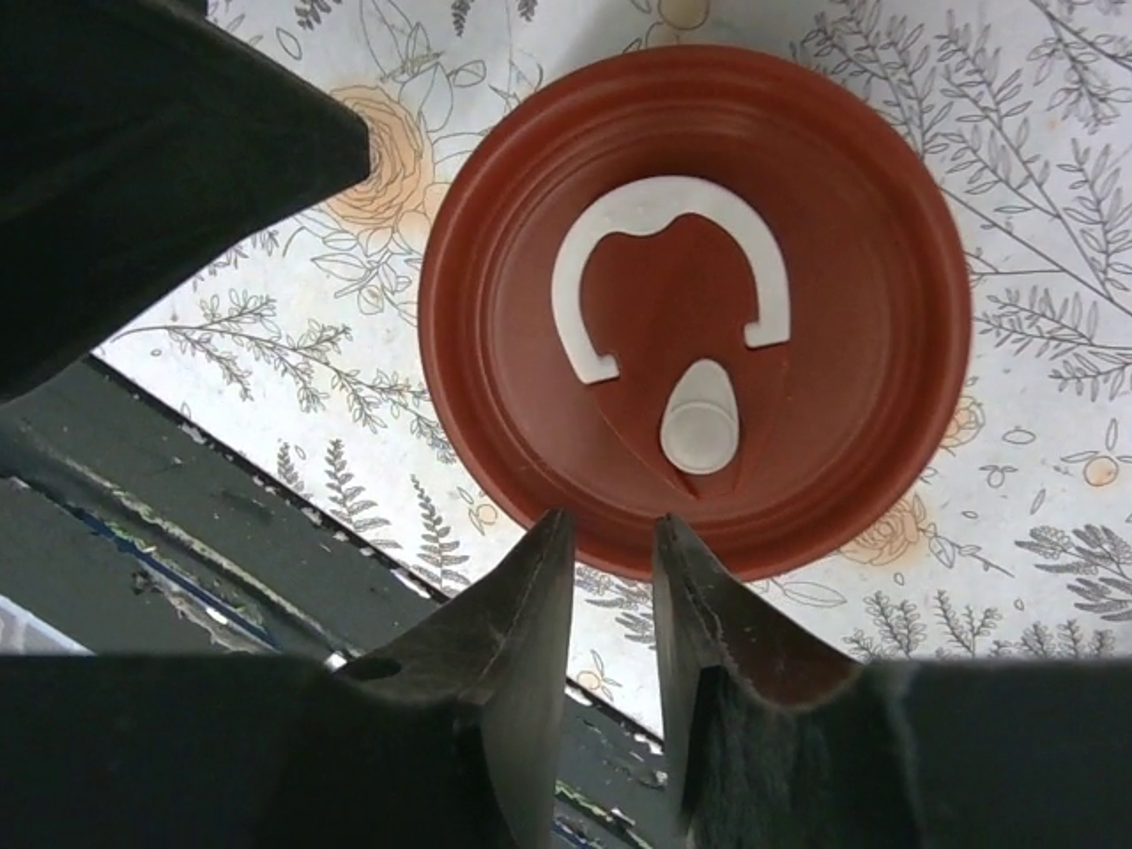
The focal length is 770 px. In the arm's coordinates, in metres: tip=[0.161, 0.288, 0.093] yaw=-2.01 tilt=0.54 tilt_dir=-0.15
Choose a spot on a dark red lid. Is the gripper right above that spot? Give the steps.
Dark red lid: at (849, 266)
Spot straight below the gripper: (631, 477)
Error right in the image ≈ 0.043 m
Error up in the image ≈ 0.047 m
Image right, in the arm's axes = (cos(yaw), sin(yaw)) = (cos(-2.01), sin(-2.01)) = (-0.425, -0.905)
Image up, in the arm's axes = (-sin(yaw), cos(yaw)) = (0.905, -0.425)
Move = error right * image right + error up * image up = 0.043 * (-0.425, -0.905) + 0.047 * (0.905, -0.425) = (0.024, -0.059) m
Target = tip + move = (0.161, 0.288) + (0.024, -0.059) = (0.185, 0.229) m
Length of the move = sqrt(0.024^2 + (-0.059)^2) = 0.064 m
Lined up (within 0.02 m)? 0.064 >= 0.02, so no
